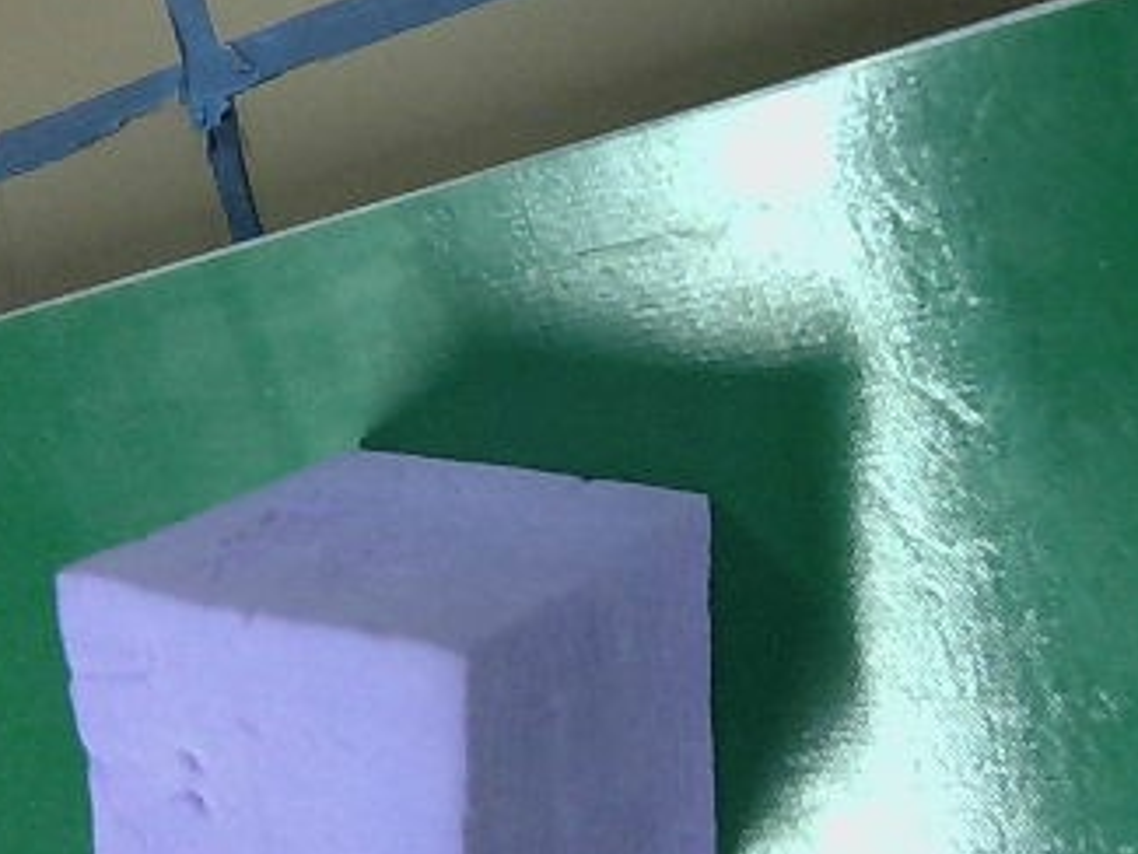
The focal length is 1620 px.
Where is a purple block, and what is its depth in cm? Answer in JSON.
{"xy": [400, 771], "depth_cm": 17.7}
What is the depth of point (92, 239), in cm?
34.8
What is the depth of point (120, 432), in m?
0.257
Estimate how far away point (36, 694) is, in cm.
27.8
